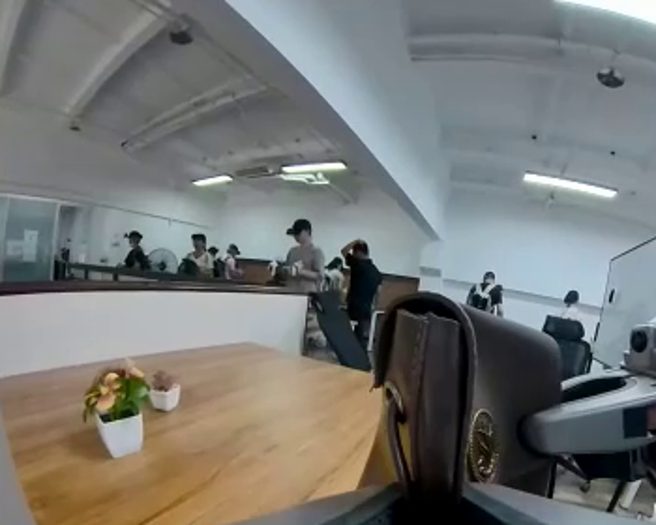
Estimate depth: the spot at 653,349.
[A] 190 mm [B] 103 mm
[B] 103 mm

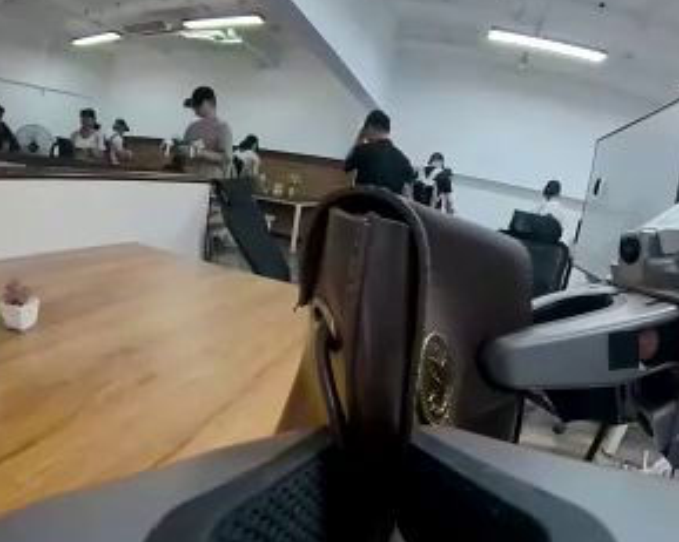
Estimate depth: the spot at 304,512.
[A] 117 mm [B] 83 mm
[B] 83 mm

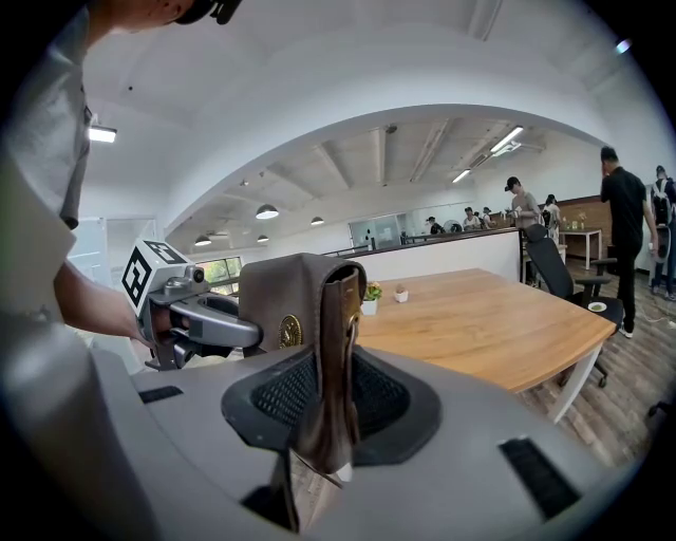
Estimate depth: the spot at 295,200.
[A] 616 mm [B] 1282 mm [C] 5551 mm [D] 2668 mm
[C] 5551 mm

